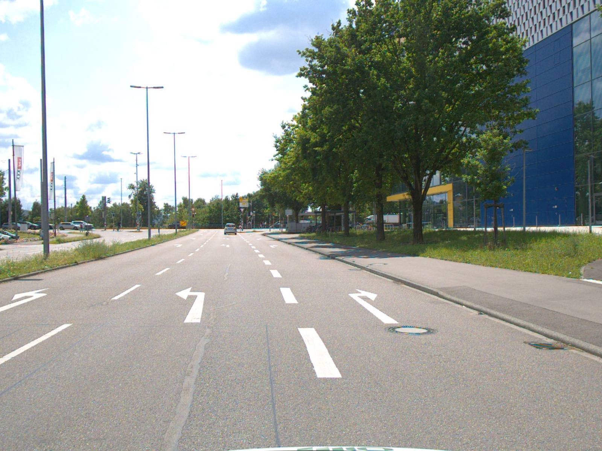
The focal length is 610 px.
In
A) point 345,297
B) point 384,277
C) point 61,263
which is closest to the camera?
point 345,297

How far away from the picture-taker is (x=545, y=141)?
166ft

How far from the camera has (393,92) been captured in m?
34.6

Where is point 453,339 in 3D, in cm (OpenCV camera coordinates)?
(211, 150, 835)

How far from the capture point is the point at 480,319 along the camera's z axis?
10206mm

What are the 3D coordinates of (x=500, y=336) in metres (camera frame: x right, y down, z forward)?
(2.82, 1.50, 8.54)

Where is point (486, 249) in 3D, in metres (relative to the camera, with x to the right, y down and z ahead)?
(7.22, 0.91, 23.54)

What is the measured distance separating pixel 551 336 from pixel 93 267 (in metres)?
17.0

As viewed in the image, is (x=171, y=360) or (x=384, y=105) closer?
(x=171, y=360)

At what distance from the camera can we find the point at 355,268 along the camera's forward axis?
22613mm

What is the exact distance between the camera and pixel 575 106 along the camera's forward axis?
47.4m

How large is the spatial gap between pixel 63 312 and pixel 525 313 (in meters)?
7.94

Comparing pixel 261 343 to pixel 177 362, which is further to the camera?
pixel 261 343

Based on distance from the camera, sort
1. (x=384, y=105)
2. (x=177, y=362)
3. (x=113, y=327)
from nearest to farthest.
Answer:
1. (x=177, y=362)
2. (x=113, y=327)
3. (x=384, y=105)

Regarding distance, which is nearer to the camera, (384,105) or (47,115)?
(47,115)

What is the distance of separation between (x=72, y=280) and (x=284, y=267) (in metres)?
8.31

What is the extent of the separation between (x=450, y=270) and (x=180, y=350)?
505 inches

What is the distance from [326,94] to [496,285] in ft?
76.1

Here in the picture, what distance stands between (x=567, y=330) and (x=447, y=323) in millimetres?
1846

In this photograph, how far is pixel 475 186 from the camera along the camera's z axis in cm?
2573

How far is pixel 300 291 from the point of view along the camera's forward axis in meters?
14.4

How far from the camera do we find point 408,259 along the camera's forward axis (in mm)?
24304

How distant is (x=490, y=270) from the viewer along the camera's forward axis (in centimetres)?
1769
